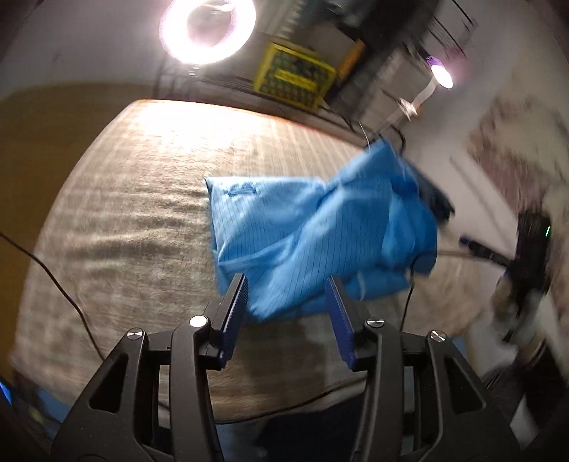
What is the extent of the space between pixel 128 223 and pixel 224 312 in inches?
8.85

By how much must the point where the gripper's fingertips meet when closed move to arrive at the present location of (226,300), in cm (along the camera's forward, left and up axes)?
(-4.2, 2.6, 0.2)

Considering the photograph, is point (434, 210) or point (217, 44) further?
point (434, 210)

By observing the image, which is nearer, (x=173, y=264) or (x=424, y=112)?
(x=173, y=264)

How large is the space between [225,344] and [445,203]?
2.739ft

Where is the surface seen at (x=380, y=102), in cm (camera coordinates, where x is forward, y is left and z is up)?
(142.5, -75.4, 97.1)

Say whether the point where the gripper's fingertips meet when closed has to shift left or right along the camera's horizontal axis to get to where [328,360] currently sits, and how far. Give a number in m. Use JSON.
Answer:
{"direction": "right", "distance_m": 0.050}

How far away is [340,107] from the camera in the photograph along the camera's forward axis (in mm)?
914

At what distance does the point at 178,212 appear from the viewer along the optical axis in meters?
0.26

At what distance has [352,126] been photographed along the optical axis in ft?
4.00

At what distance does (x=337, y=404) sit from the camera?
186 millimetres

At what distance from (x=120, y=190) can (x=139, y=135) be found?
148 mm

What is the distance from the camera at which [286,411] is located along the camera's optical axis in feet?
0.54

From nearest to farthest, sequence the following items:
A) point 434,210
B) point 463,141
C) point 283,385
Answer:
point 283,385 < point 434,210 < point 463,141

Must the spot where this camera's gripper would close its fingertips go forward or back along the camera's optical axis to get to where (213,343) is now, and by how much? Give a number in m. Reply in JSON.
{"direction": "back", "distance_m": 0.064}

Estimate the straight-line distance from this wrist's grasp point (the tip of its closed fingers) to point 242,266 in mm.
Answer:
87

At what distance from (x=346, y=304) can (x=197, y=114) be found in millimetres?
501

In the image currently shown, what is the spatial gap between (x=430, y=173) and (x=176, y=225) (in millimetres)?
1695

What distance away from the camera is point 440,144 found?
4.157 ft

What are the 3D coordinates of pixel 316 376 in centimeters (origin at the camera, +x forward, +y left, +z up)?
(20.1, -3.4, -17.1)

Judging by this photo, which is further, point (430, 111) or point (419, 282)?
point (430, 111)

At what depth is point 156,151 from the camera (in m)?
0.31

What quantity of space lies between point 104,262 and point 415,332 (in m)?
0.45

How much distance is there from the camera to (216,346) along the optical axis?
0.07 m

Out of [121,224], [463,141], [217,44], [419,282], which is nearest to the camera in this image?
[121,224]

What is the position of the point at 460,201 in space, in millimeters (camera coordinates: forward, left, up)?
(1094, -1148, 152)

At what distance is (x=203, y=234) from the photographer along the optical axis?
0.26 meters
